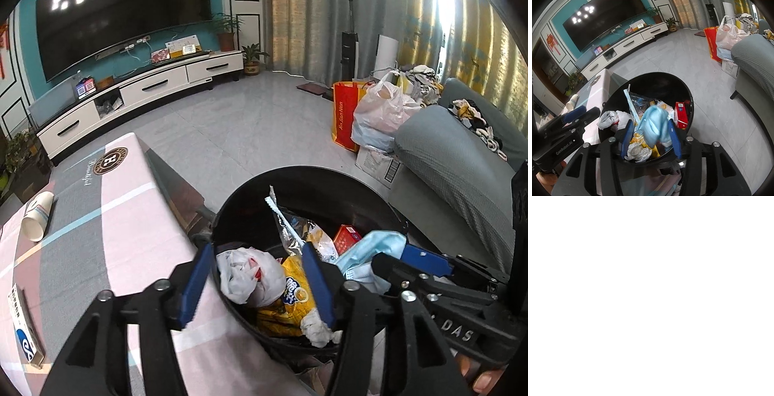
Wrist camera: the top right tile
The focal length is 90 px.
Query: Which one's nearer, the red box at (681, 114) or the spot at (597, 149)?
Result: The spot at (597, 149)
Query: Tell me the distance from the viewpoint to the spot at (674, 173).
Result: 0.294 meters
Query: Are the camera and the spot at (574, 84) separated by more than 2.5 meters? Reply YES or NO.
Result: NO
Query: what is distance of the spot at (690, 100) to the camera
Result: 0.152 meters
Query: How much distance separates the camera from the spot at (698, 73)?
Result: 0.743 meters
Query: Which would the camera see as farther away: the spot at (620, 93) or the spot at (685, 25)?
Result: The spot at (685, 25)
